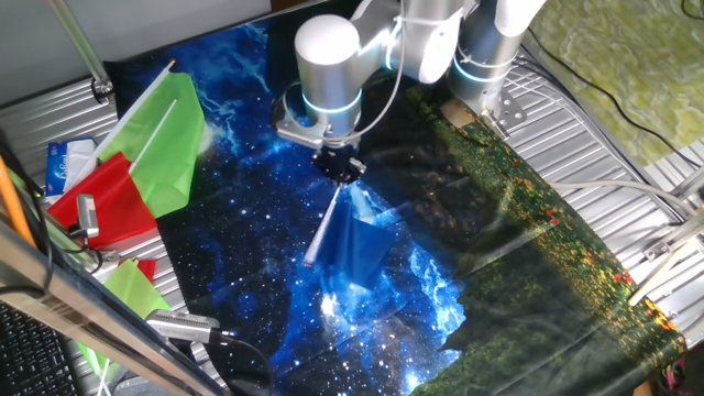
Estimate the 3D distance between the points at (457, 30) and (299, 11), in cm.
23.9
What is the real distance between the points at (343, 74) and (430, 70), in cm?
13.7
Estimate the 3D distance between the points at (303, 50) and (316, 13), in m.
0.054
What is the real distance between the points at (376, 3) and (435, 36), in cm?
11.7
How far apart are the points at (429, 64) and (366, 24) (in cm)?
11.3
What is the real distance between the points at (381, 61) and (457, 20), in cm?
13.0
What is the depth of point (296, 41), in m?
0.726
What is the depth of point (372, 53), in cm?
77.8
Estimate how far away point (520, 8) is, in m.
0.896
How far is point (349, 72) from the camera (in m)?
0.762
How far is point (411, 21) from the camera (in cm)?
75.7
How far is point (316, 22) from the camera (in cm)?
71.0
